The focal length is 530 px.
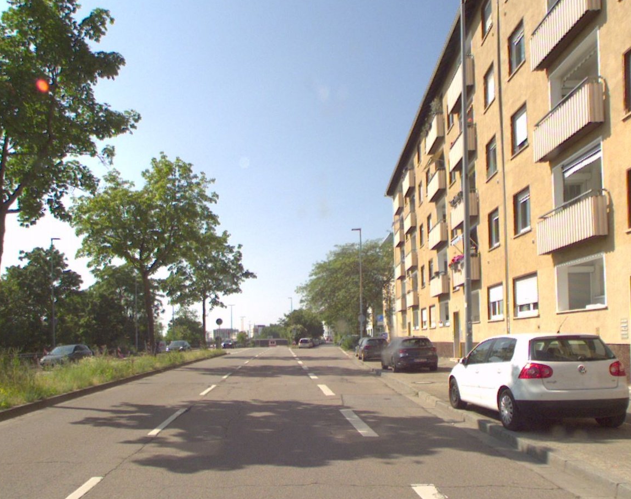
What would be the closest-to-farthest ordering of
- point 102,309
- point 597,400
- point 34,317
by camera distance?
point 597,400 → point 34,317 → point 102,309

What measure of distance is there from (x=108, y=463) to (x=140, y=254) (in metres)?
25.4

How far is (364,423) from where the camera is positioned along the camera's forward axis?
30.3 ft

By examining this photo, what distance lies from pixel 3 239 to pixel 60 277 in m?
39.5

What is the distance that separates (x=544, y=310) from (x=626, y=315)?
13.4 feet

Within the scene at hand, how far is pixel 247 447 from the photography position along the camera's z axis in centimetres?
700

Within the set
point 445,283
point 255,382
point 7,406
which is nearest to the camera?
point 7,406

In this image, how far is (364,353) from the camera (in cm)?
3166

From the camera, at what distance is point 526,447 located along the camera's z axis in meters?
7.07

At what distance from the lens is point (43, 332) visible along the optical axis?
4428 cm

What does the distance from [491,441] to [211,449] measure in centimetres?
406

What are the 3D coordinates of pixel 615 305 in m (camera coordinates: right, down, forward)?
(7.18, 1.41, 13.25)

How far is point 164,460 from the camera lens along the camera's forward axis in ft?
20.6

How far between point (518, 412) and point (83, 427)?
276 inches

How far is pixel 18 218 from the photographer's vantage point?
14.1 metres

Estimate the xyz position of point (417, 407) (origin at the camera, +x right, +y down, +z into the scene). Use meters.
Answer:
(2.20, 3.43, 11.51)

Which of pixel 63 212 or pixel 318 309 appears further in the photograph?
pixel 318 309

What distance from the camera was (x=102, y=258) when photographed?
29.5 meters

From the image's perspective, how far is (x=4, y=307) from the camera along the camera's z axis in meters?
37.9

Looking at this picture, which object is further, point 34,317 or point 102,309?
point 102,309

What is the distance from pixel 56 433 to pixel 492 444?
672 cm

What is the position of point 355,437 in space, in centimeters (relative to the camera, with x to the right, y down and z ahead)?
(60, 283, 786)

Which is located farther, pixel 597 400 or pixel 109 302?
pixel 109 302
